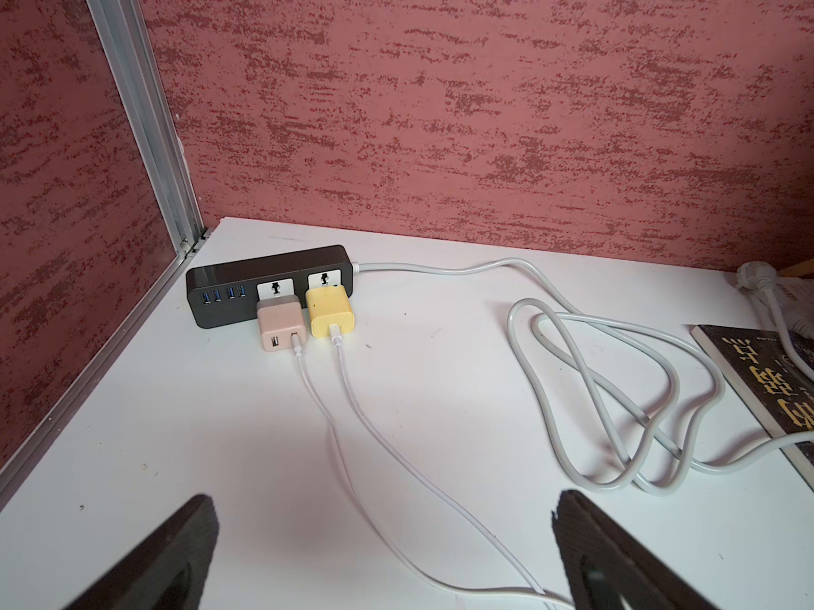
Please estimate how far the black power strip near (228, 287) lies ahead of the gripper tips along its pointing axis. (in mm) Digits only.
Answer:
238
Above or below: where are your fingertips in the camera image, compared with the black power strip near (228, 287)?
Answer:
below
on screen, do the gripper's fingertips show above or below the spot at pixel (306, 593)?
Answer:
above
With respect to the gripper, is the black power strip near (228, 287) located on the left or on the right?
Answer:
left
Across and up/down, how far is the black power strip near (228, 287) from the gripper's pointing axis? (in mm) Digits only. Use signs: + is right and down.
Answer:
-146, 42
